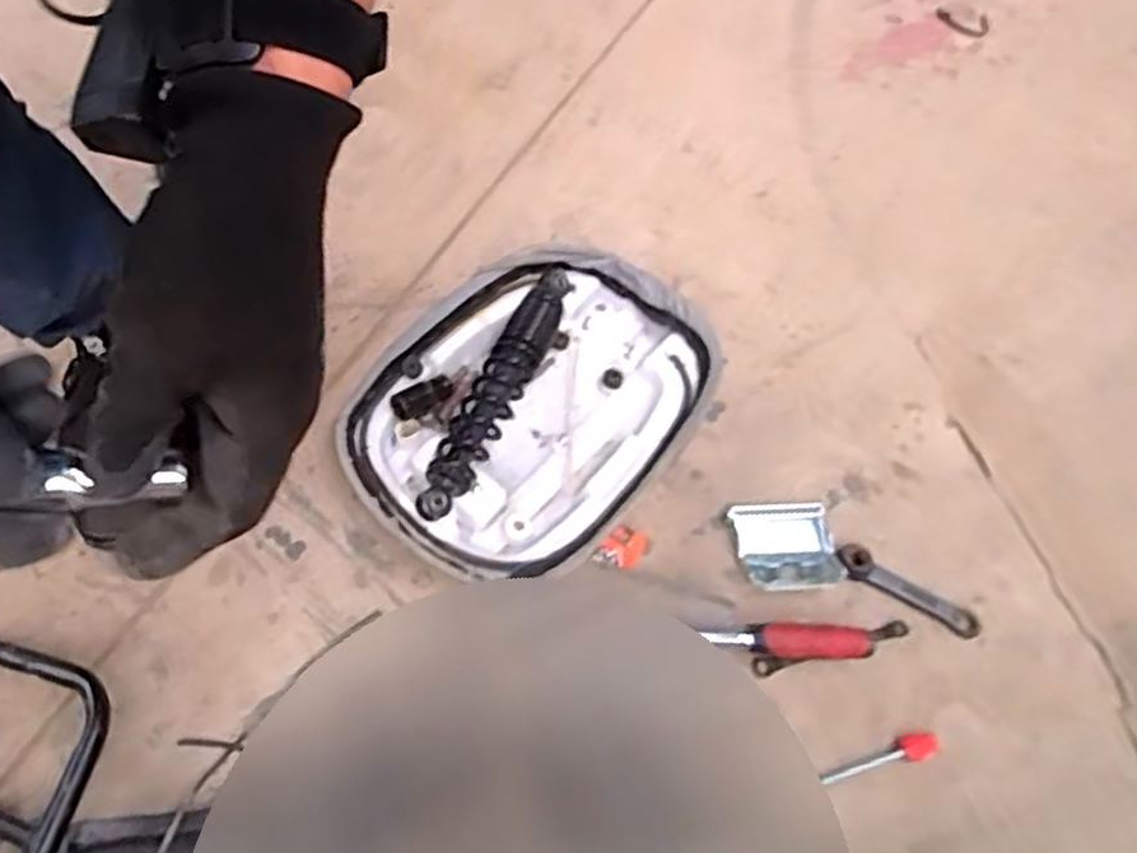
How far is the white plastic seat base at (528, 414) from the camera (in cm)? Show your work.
Opposite edges: (642, 270), (406, 546)
Actual span ≈ 34.5 cm
Span in pixels = sqrt((642 - 406)^2 + (546 - 270)^2) = 363 px
Focal length ≈ 850 px
Distance = focal length * actual span / span in pixels = 850 * 34.5 / 363 = 80.8 cm
